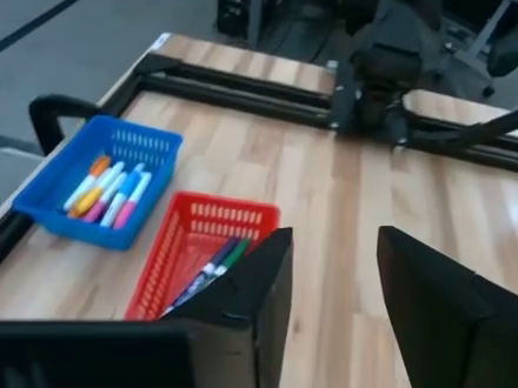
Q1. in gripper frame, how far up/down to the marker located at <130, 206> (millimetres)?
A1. down: 116

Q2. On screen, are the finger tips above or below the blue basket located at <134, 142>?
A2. Below.

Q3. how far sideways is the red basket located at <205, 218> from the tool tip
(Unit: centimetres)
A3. left: 11.9

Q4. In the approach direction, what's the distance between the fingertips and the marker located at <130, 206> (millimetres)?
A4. 290

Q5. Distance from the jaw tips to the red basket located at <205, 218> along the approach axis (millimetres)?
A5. 284

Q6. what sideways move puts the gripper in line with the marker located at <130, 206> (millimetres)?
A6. left: 205

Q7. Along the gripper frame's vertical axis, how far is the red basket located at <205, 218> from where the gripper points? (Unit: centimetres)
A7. down: 12.7

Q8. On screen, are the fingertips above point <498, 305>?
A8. Yes.

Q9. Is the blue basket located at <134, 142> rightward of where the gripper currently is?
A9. No.

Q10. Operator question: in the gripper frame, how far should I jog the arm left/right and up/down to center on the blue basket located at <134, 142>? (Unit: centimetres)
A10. left: 22.2, then down: 6.2

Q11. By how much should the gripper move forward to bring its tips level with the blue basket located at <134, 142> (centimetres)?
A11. 36.3

